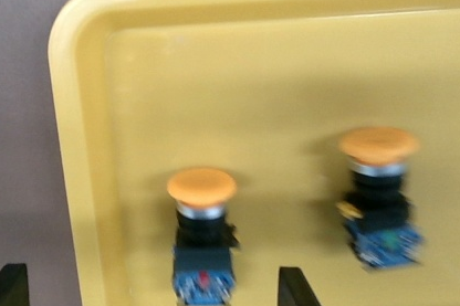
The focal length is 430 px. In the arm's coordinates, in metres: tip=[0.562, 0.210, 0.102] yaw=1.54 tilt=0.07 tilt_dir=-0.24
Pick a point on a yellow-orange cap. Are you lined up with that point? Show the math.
Yellow-orange cap: pixel (197, 187)
Spot straight below the gripper: (168, 198)
Offset right in the image ≈ 0.017 m
Offset up in the image ≈ 0.007 m
Image right, in the arm's axes = (cos(yaw), sin(yaw)) = (cos(1.54), sin(1.54)) = (0.031, 1.000)
Image up, in the arm's axes = (-sin(yaw), cos(yaw)) = (-1.000, 0.031)
Move = offset right × image right + offset up × image up = 0.017 × (0.031, 1.000) + 0.007 × (-1.000, 0.031) = (-0.006, 0.017) m
Target = tip + move = (0.562, 0.210) + (-0.006, 0.017) = (0.556, 0.227) m
Distance to move = √((-0.006)² + 0.017²) = 0.018 m
Lined up (within 0.02 m)? 0.018 < 0.02, so yes
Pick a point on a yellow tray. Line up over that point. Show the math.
Yellow tray: pixel (241, 73)
Spot straight below the gripper: (168, 198)
Offset right in the image ≈ 0.043 m
Offset up in the image ≈ 0.070 m
Image right, in the arm's axes = (cos(yaw), sin(yaw)) = (cos(1.54), sin(1.54)) = (0.031, 1.000)
Image up, in the arm's axes = (-sin(yaw), cos(yaw)) = (-1.000, 0.031)
Move = offset right × image right + offset up × image up = 0.043 × (0.031, 1.000) + 0.070 × (-1.000, 0.031) = (-0.069, 0.045) m
Target = tip + move = (0.562, 0.210) + (-0.069, 0.045) = (0.493, 0.255) m
Distance to move = √((-0.069)² + 0.045²) = 0.082 m
Lined up before the move (within 0.02 m)? 0.082 ≥ 0.02, so no
